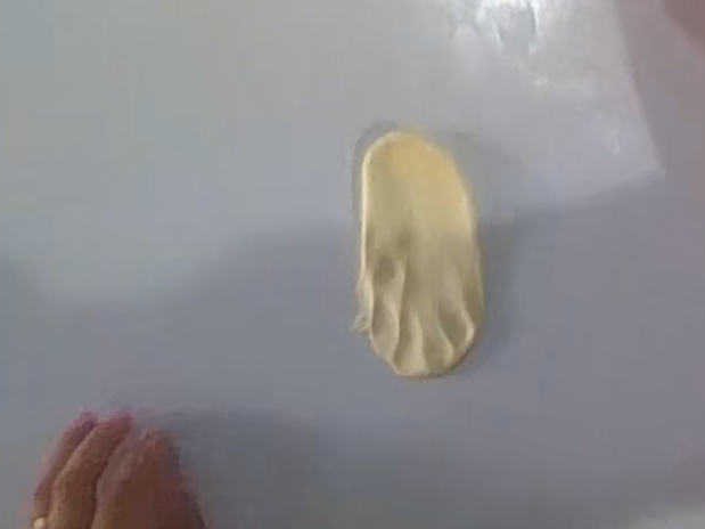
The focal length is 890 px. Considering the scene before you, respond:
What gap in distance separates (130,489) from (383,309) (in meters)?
0.163

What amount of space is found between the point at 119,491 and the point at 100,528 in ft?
0.065

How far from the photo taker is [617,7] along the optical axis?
19.50 inches

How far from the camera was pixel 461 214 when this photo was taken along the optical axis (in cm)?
48.2

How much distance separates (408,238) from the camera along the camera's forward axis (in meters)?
0.489

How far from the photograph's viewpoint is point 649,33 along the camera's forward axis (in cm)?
49.0

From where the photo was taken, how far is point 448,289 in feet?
1.588

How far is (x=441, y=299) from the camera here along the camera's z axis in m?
0.484

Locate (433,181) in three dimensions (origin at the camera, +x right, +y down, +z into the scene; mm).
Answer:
(44, -45, 485)

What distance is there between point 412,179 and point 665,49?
15.7 cm

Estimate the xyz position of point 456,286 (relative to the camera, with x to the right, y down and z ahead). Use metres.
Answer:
(0.056, 0.012, 0.483)

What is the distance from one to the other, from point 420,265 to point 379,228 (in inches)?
1.20

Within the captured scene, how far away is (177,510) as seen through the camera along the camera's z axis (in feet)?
1.556

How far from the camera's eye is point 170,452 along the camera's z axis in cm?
48.0

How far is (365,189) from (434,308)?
0.251 ft

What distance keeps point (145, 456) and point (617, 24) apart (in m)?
0.349

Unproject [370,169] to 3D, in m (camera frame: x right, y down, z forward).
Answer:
(0.010, -0.053, 0.493)

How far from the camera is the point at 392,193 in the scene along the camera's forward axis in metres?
0.491
